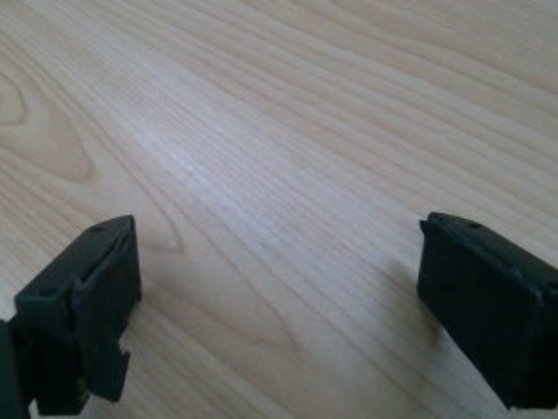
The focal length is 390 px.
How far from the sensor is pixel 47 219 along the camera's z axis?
11.4cm

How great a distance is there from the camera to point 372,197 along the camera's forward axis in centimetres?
12.6

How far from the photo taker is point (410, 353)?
105mm

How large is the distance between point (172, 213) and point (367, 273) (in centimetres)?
6.1

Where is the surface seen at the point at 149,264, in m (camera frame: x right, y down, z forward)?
(-0.038, 0.016, 0.110)

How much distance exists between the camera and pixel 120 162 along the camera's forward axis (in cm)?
12.6

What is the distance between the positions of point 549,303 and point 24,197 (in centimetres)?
13.5

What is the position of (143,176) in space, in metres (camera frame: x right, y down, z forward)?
(-0.044, -0.011, 0.124)

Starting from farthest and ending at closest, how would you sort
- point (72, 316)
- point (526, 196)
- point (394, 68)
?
1. point (394, 68)
2. point (526, 196)
3. point (72, 316)

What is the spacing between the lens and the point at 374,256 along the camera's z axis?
116 millimetres

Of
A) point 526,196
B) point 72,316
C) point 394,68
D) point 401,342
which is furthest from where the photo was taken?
point 394,68

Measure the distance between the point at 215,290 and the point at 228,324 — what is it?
0.010 m

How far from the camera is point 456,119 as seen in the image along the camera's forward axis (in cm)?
14.3

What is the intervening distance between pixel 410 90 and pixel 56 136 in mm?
129

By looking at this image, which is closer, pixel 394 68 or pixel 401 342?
pixel 401 342

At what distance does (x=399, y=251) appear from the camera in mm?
118

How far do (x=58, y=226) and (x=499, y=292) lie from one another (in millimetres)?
114

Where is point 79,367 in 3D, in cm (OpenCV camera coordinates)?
(-3.2, 2.6, 6.0)

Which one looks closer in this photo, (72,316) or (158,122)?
(72,316)

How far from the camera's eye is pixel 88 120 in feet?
0.435

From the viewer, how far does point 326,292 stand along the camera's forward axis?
0.110 metres

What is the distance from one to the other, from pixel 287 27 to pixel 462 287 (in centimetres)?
12.7
